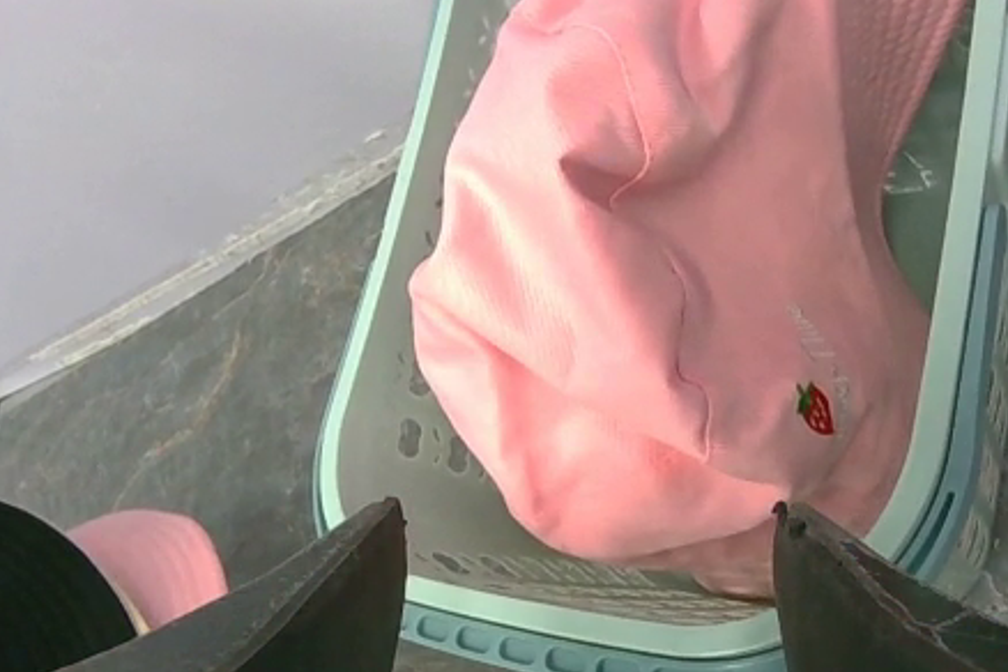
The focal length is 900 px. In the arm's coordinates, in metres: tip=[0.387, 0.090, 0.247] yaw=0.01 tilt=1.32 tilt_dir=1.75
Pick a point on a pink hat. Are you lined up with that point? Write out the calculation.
Pink hat: pixel (673, 323)
Where the gripper would land if it went straight down: (931, 670)
Gap right in the image ≈ -0.008 m
Gap up in the image ≈ 0.065 m
Image right, in the arm's axes = (cos(yaw), sin(yaw)) = (cos(0.01), sin(0.01)) = (1.000, 0.010)
Image up, in the arm's axes = (-sin(yaw), cos(yaw)) = (-0.010, 1.000)
Move = gap right · image right + gap up · image up = -0.008 · (1.000, 0.010) + 0.065 · (-0.010, 1.000) = (-0.009, 0.065) m
Target = tip + move = (0.387, 0.090) + (-0.009, 0.065) = (0.378, 0.155) m
Length of the move = √((-0.009)² + 0.065²) = 0.066 m
Lined up (within 0.02 m)? 0.066 ≥ 0.02, so no
